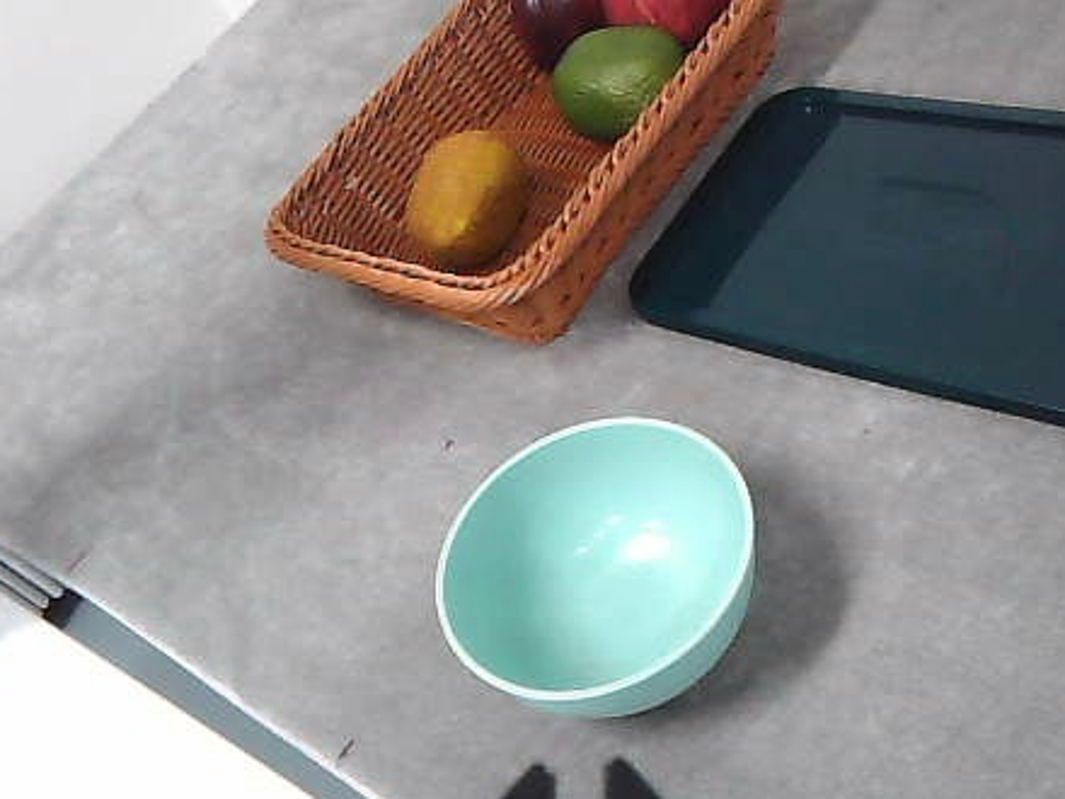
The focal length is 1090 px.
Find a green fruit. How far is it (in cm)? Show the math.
Location: (618, 78)
Opposite edges: (567, 123), (652, 27)
Apparent size = √((652 - 567)² + (123 - 27)²) = 128 px
True size ≈ 6.3 cm
Distance from the camera = focal length · true size / apparent size = 1090 · 6.3 / 128 = 53.6 cm
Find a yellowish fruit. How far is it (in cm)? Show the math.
Location: (465, 194)
Opposite edges: (411, 189), (522, 211)
Apparent size = √((522 - 411)² + (211 - 189)²) = 113 px
True size ≈ 5.9 cm
Distance from the camera = focal length · true size / apparent size = 1090 · 5.9 / 113 = 56.9 cm
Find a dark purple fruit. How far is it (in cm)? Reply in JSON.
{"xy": [560, 1], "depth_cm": 59.5}
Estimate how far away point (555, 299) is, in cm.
51.7
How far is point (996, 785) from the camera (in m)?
0.350
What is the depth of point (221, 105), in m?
0.808
